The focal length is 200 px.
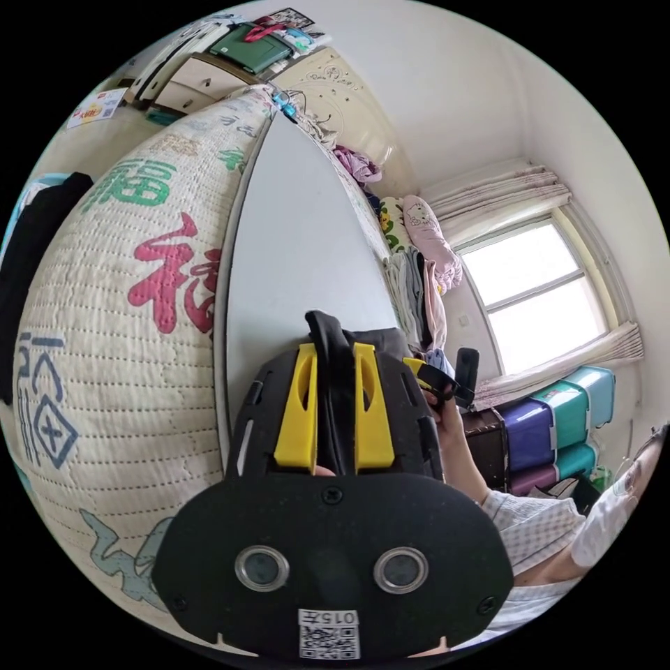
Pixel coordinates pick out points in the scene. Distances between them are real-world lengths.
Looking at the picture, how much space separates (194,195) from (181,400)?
0.201 meters

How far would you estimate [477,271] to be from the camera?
1.747 metres

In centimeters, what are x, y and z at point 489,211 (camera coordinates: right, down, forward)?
(159.6, -135.8, 139.4)

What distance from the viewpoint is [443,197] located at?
169.0 centimetres

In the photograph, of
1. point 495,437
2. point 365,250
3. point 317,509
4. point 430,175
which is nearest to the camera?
point 317,509

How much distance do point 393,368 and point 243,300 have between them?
0.124 meters

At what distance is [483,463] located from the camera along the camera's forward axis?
88.1 centimetres

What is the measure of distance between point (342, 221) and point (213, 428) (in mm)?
545

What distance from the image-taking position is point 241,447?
0.205 ft

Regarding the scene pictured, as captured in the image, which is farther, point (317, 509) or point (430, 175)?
point (430, 175)

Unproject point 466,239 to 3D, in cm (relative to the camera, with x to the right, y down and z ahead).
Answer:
(138.5, -109.0, 165.8)

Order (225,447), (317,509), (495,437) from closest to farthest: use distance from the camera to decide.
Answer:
(317,509) → (225,447) → (495,437)

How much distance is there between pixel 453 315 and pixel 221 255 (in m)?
1.978

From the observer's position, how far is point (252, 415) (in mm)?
74

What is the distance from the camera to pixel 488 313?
1624mm

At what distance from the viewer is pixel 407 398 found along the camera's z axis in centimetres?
8.2

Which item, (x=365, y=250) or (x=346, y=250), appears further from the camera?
(x=365, y=250)

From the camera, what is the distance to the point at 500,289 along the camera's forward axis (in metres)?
1.591

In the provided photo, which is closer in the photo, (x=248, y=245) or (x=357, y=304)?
(x=248, y=245)

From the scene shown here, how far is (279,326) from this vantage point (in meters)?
0.170

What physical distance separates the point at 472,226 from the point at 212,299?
2.336m

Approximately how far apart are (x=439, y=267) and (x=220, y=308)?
142.1 centimetres

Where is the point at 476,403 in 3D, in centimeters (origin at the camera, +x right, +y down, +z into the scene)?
(111.4, 50.4, 128.7)
